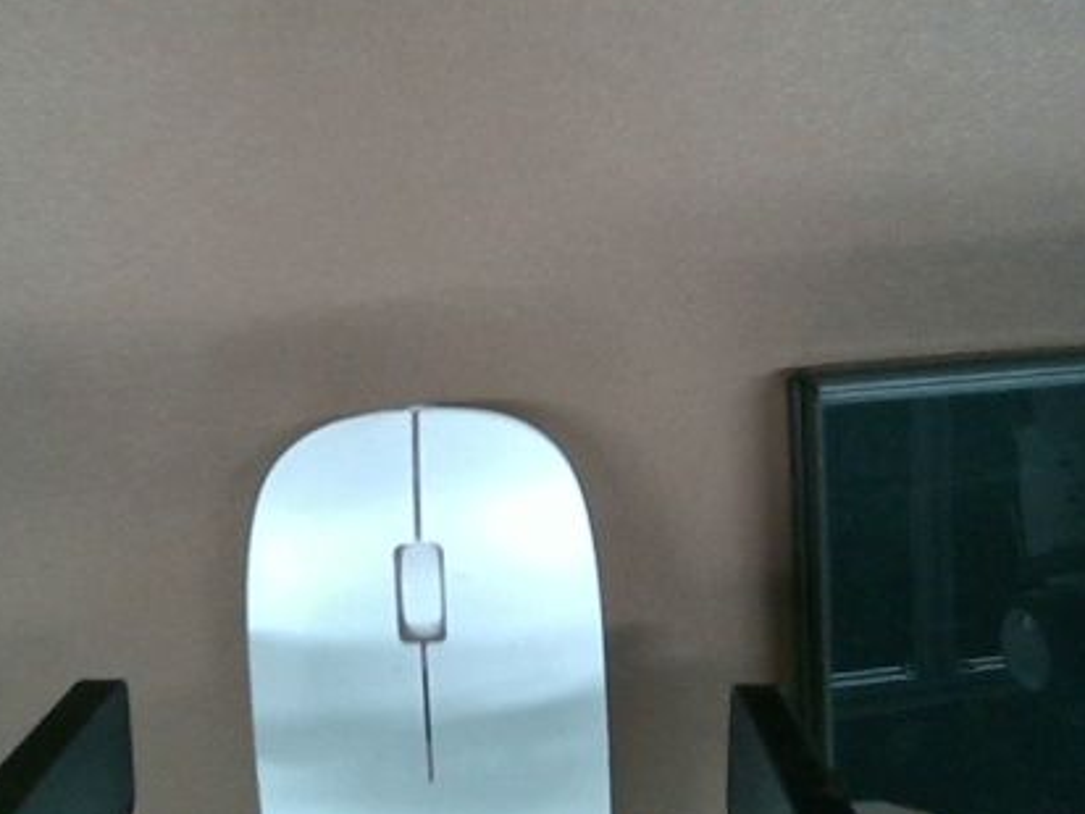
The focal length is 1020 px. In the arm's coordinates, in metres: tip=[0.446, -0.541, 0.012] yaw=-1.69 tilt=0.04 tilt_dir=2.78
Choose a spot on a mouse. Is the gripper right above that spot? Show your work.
Mouse: at (424, 589)
Going straight down, the gripper lands at: (430, 742)
Offset right in the picture: about 0.000 m
Offset up in the picture: about 0.026 m
Picture right, in the arm's axes = (cos(yaw), sin(yaw)) = (cos(-1.69), sin(-1.69)) = (-0.119, -0.993)
Picture up, in the arm's axes = (-sin(yaw), cos(yaw)) = (0.993, -0.119)
Move = offset right * picture right + offset up * picture up = 0.000 * (-0.119, -0.993) + 0.026 * (0.993, -0.119) = (0.026, -0.003) m
New position = tip + move = (0.446, -0.541) + (0.026, -0.003) = (0.472, -0.544) m
Distance to move = sqrt(0.026^2 + (-0.003)^2) = 0.026 m
Lined up (within 0.02 m)? 0.026 >= 0.02, so no
